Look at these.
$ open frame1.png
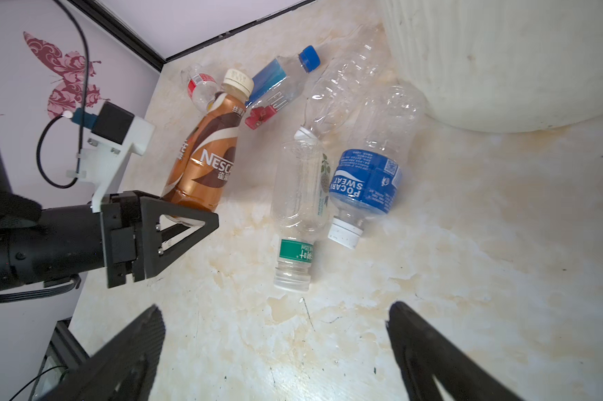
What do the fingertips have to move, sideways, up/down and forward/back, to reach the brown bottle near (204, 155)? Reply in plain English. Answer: I'd say 7.8 centimeters to the left, 0.5 centimeters up and 16.9 centimeters forward.
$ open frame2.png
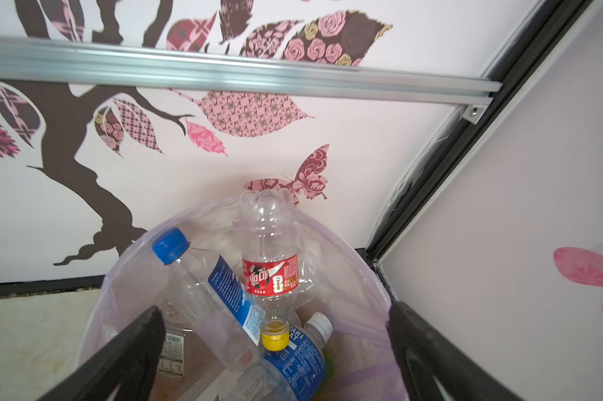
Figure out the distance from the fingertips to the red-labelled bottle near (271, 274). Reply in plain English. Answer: Looks like 14.2 centimeters.
